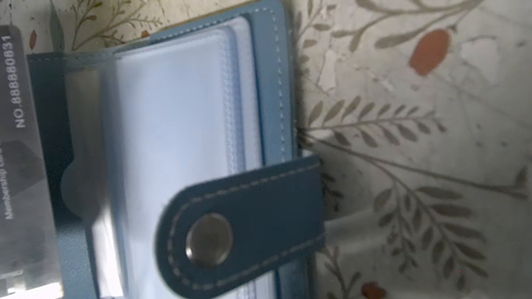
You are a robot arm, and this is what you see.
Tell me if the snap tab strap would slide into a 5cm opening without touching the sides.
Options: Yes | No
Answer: Yes
